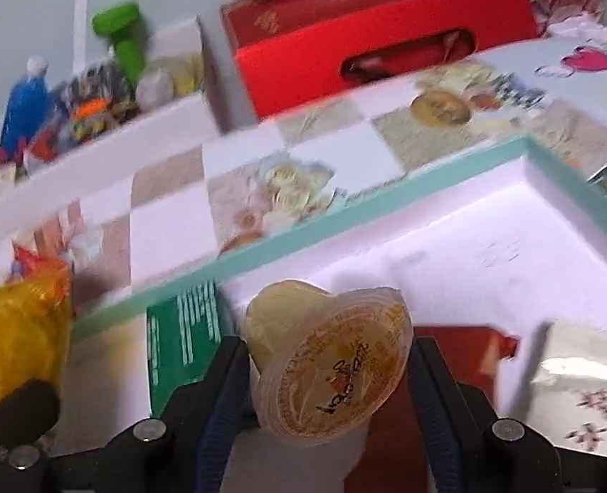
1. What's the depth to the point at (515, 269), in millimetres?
Depth: 186 millimetres.
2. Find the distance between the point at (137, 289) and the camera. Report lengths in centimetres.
That's 25.7 centimetres.
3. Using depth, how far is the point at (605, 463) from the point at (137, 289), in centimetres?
I get 25.3 centimetres.
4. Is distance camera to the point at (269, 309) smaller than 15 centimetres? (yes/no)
Yes
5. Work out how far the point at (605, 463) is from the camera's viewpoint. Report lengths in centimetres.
I'd estimate 6.3 centimetres.
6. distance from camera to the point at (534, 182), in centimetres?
About 21.1 centimetres from the camera.
